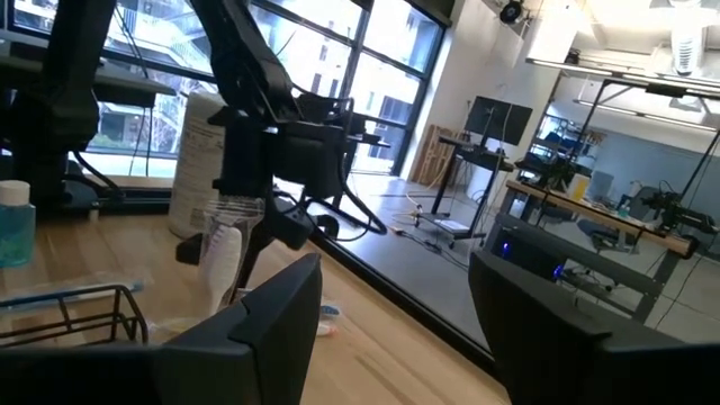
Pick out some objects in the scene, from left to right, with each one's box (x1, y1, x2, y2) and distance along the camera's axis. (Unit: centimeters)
1. wooden workbench: [0, 216, 508, 405]; 42.6 cm
2. wooden pallet: [410, 125, 462, 186]; 521.3 cm
3. black monitor: [465, 97, 532, 145]; 337.0 cm
4. black computer tower: [492, 230, 566, 280]; 294.4 cm
5. wooden workbench: [506, 180, 691, 255]; 204.2 cm
6. office chair: [577, 187, 658, 253]; 284.6 cm

